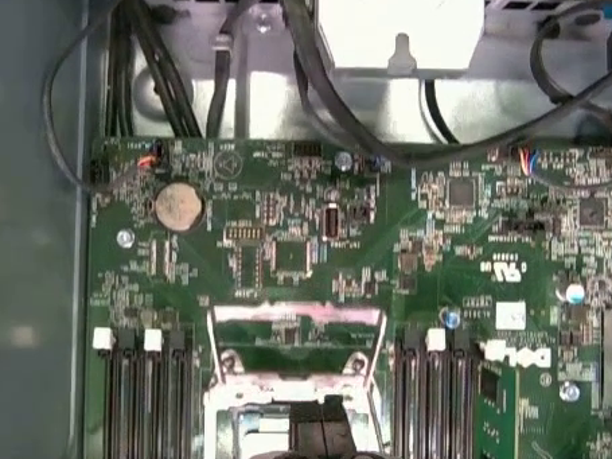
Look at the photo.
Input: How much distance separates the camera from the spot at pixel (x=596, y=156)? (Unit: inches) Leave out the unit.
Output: 9.4
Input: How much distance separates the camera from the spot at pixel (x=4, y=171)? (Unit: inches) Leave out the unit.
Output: 6.2
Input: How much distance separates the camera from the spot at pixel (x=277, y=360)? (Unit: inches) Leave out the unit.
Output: 9.2
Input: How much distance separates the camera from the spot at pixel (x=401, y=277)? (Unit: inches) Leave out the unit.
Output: 9.3
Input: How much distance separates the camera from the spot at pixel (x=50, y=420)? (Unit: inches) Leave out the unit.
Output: 8.0
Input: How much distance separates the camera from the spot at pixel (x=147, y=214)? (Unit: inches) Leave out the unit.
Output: 9.1
